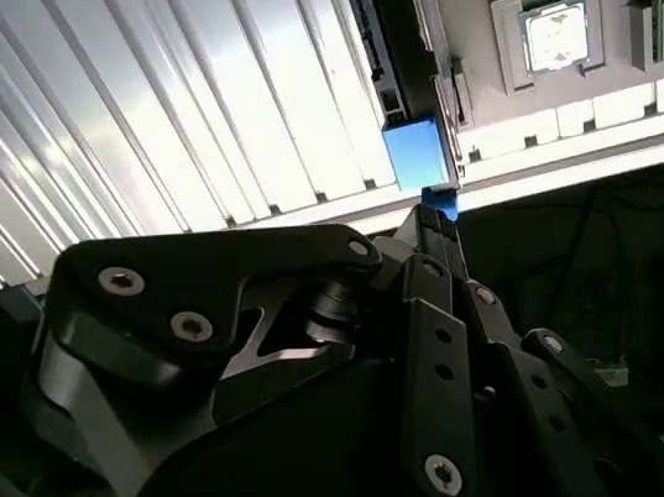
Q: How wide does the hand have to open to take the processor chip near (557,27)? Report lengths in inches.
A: It's about 1.4 inches across.
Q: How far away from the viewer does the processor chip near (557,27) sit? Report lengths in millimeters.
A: It's 281 millimeters away.
